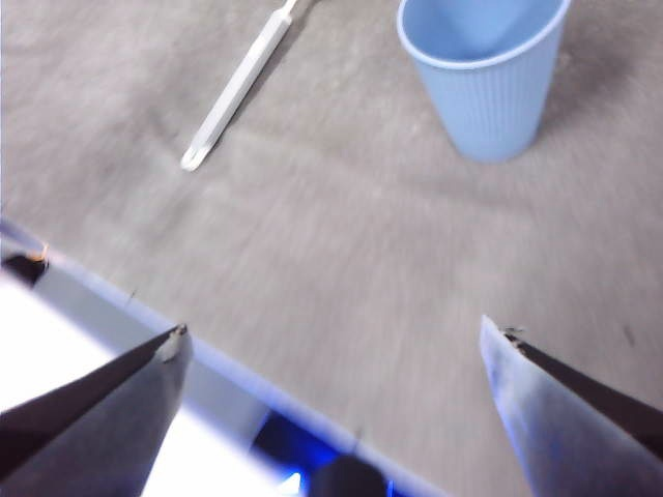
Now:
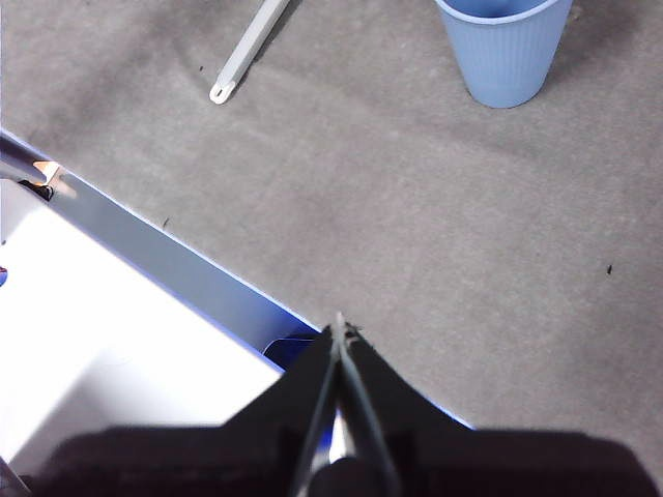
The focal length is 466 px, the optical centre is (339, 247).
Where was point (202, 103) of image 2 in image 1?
[174, 169]
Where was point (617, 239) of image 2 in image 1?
[636, 304]
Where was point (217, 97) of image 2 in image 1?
[190, 163]
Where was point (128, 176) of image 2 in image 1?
[95, 248]
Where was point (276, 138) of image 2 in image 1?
[250, 202]
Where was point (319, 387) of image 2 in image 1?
on the gripper
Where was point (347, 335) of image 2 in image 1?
on the gripper
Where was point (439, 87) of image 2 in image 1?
[422, 143]
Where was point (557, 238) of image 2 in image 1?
[566, 304]
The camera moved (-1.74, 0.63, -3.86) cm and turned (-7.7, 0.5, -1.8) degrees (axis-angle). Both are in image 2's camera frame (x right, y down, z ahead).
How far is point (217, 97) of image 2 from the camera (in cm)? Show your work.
Match in image 1: (190, 163)
Lens distortion: small
Corrected for the turn = (190, 163) rotated by (7.7, -0.5, 1.8) degrees = (184, 91)
Shift in x = 184 − 217 = -33 px
Pixels from centre = 184 − 339 = -155 px
Depth = (focal length × move right − pixels from centre × move ahead) ÷ shift = (466 × (-1.74) − (-155) × (-3.86)) ÷ (-33) = (-810.84 − 598.3) ÷ (-33) = -1409.14 ÷ (-33) = 42.7 cm
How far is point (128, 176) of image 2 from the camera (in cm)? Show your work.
Match in image 1: (95, 248)
Lens distortion: small
Corrected for the turn = (95, 248) rotated by (7.7, -0.5, 1.8) degrees = (88, 177)
Shift in x = 88 − 128 = -40 px
Pixels from centre = 88 − 339 = -251 px
Depth = (focal length × move right − pixels from centre × move ahead) ÷ shift = (466 × (-1.74) − (-251) × (-3.86)) ÷ (-40) = (-810.84 − 968.86) ÷ (-40) = -1779.7 ÷ (-40) = 44.5 cm
